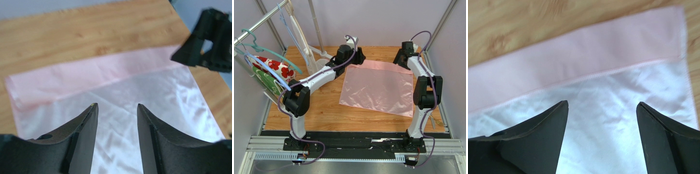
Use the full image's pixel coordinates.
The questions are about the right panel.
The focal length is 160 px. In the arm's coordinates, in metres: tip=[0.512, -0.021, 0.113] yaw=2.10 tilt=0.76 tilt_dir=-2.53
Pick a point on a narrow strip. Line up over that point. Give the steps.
Narrow strip: pixel (595, 50)
Going straight down, the gripper lands at: (607, 90)
Error right in the image ≈ -0.018 m
Error up in the image ≈ 0.059 m
Image right, in the arm's axes = (cos(yaw), sin(yaw)) = (cos(2.10), sin(2.10)) = (-0.505, 0.863)
Image up, in the arm's axes = (-sin(yaw), cos(yaw)) = (-0.863, -0.505)
Move = error right × image right + error up × image up = -0.018 × (-0.505, 0.863) + 0.059 × (-0.863, -0.505) = (-0.042, -0.045) m
Goal = tip + move = (0.512, -0.021) + (-0.042, -0.045) = (0.470, -0.066) m
Length of the move = √((-0.042)² + (-0.045)²) = 0.062 m
Lined up before the move (within 0.02 m)? 0.062 ≥ 0.02, so no
